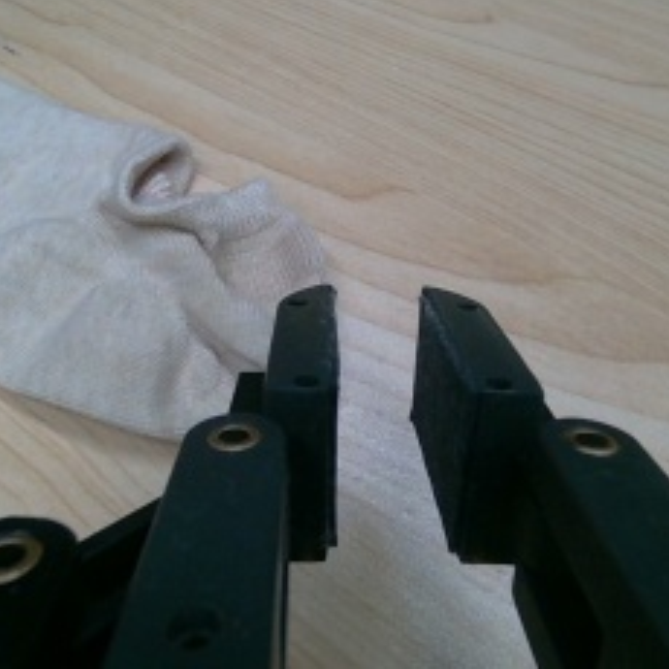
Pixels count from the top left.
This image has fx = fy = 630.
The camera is 12.9 cm above the work surface.
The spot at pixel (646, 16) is 0.0 cm above the work surface.
